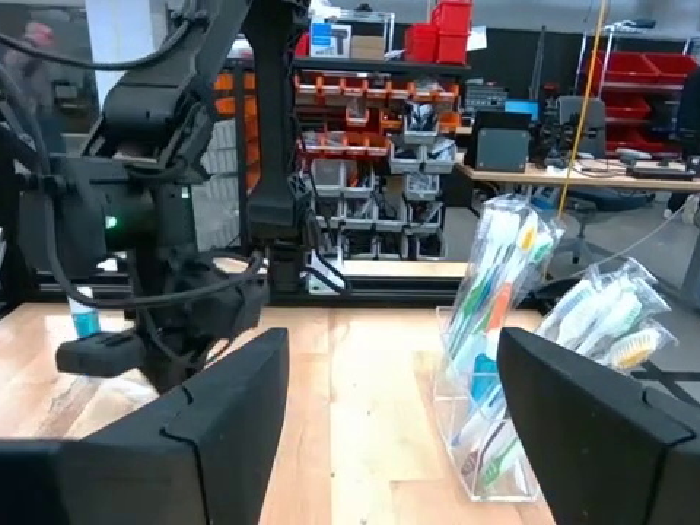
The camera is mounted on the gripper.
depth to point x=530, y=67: 455.6 cm
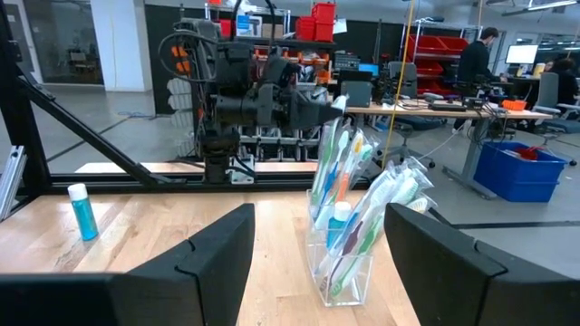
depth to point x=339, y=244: 36.0 cm
